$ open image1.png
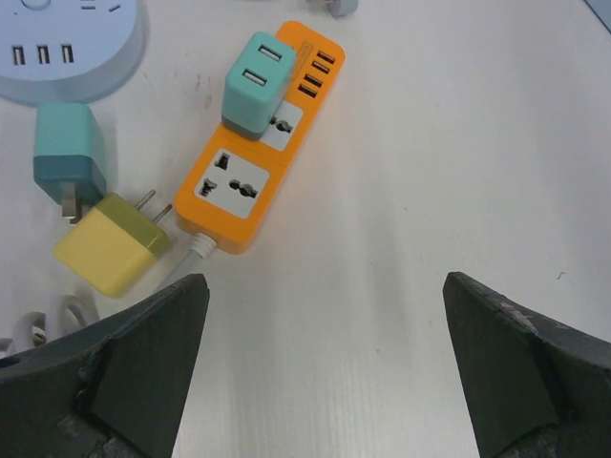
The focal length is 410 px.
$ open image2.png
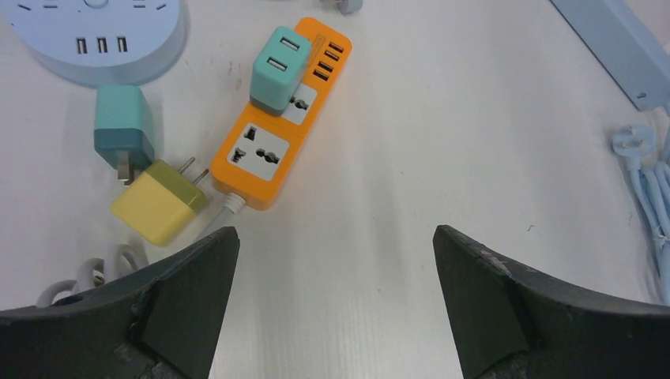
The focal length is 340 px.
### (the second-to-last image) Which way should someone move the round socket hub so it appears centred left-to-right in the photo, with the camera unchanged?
right

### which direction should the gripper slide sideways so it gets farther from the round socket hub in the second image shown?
right

